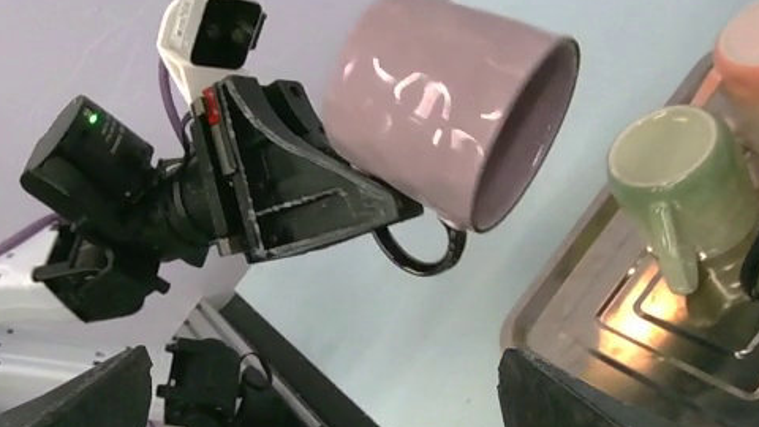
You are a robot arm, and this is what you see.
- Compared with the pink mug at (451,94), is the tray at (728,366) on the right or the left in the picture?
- right
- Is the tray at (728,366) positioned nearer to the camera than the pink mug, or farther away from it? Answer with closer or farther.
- farther
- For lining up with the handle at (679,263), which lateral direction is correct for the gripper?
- right
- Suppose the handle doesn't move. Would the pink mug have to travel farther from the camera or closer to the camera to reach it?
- farther
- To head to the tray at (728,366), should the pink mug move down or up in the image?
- down
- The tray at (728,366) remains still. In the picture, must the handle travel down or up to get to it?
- down
